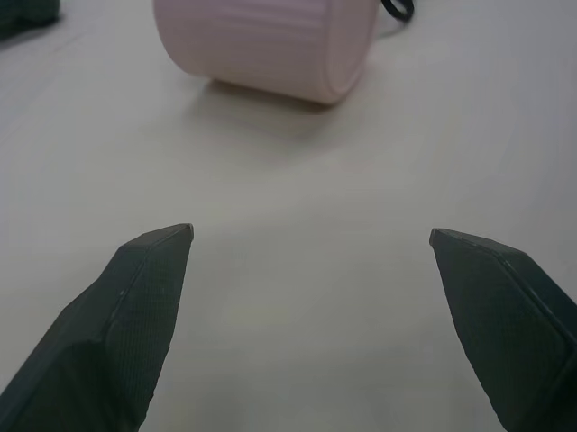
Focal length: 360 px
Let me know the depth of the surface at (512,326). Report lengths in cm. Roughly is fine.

Its depth is about 7 cm.

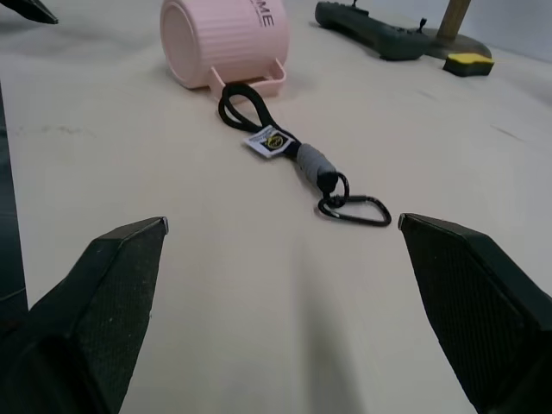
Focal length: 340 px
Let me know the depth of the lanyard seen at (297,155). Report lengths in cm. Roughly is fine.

Its depth is about 23 cm.

